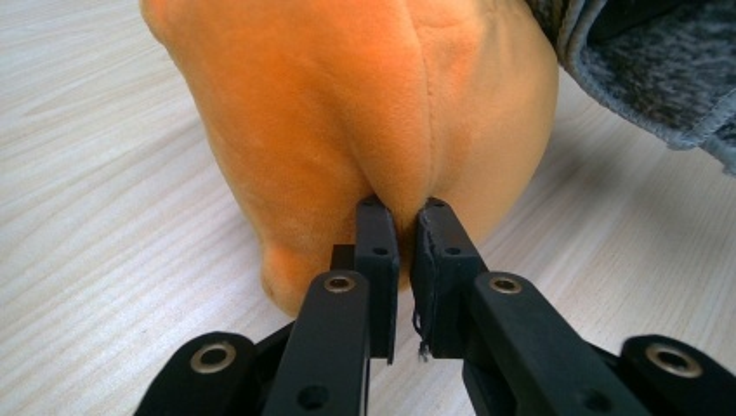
what's the real distance the spot at pixel (662, 123) to the spot at pixel (559, 51)
Answer in cm. Digits only.
Answer: 4.3
From where this photo was taken, how far away is the spot at pixel (559, 51)? Answer in cm. Digits only.
Answer: 14.0
Can you tell how far the spot at pixel (696, 26) is from the camera? Answer in cm. Digits only.
Answer: 11.3
the camera and the spot at pixel (54, 117) less than 9 cm apart? (Y/N)
Answer: N.
Range to the spot at pixel (662, 123)? Answer in cm. Digits only.
Answer: 12.3
How far is the spot at pixel (627, 125) from where the picture was taken? Answer in cm. Digits only.
Answer: 23.1
